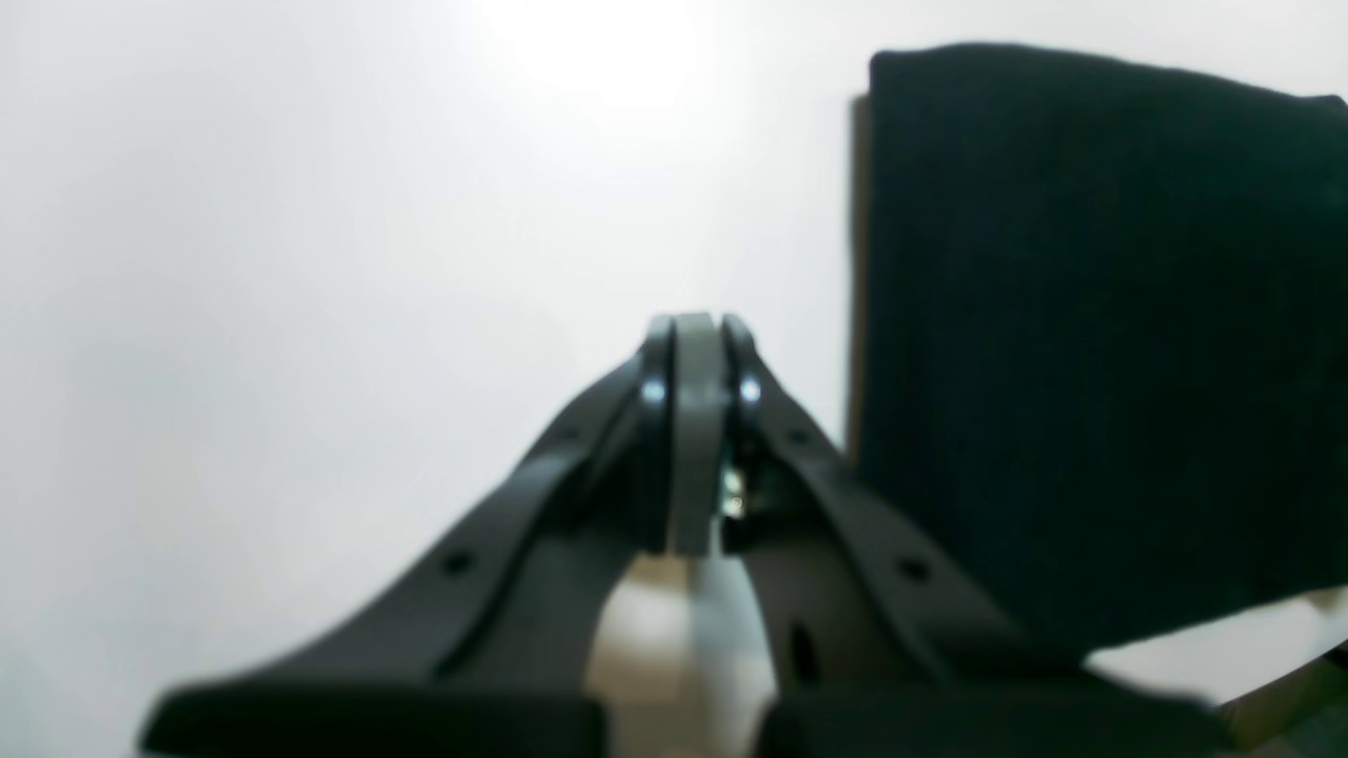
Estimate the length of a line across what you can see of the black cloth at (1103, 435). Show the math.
Real size ≈ 16.2 cm
Edges: (1103, 57), (1103, 645)
Size in the image = 645 - 57 = 588 px
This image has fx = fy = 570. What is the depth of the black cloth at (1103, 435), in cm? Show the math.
Depth = focal length × real size / size in the image = 570 × 16.2 / 588 = 15.7 cm
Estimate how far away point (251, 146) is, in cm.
11.4
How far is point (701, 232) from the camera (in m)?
0.13
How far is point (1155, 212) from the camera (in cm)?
14.4
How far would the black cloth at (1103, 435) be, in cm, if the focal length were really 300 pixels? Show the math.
Depth = focal length × real size / size in the image = 300 × 16.2 / 588 = 8.3 cm
